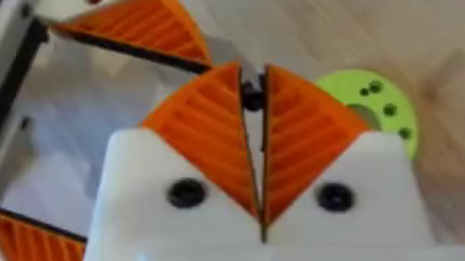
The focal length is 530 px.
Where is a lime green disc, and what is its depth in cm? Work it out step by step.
Location: (360, 88)
Edges: (338, 71), (418, 133)
Apparent size = √((418 − 338)² + (133 − 71)²) = 101 px
Actual size ≈ 7.0 cm
Distance = focal length × actual size ÷ apparent size = 530 × 7.0 ÷ 101 = 36.7 cm
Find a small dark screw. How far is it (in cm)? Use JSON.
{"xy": [335, 193], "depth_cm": 13.9}
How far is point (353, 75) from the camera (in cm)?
38.5
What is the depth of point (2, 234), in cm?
22.0
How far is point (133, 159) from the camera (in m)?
0.151
